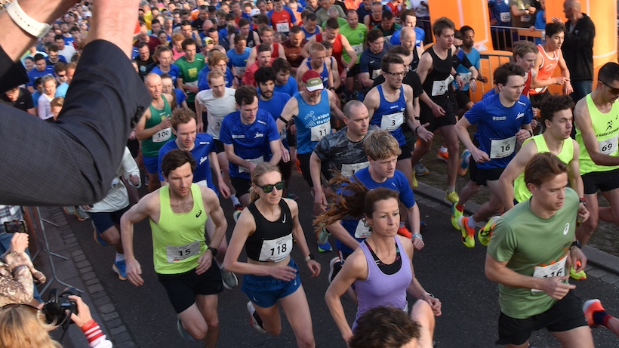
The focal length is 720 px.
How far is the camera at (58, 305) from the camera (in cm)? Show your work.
Edge pixels: (69, 287), (59, 326)
Real span parallel to the image plane: about 16.8 cm
Span in pixels = sqrt((69 - 59)^2 + (326 - 287)^2) = 40 px
Depth = focal length * real span / span in pixels = 720 * 16.8 / 40 = 302.4 cm
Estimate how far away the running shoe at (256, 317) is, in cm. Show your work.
Edge pixels: (247, 302), (261, 333)
Real span parallel to the image plane: about 22.7 cm
Span in pixels = sqrt((261 - 247)^2 + (333 - 302)^2) = 34 px
Depth = focal length * real span / span in pixels = 720 * 22.7 / 34 = 480.7 cm
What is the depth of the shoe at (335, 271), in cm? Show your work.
Edge pixels: (344, 260), (329, 284)
Real span parallel to the image plane: about 20.2 cm
Span in pixels = sqrt((344 - 329)^2 + (284 - 260)^2) = 28 px
Depth = focal length * real span / span in pixels = 720 * 20.2 / 28 = 519.4 cm
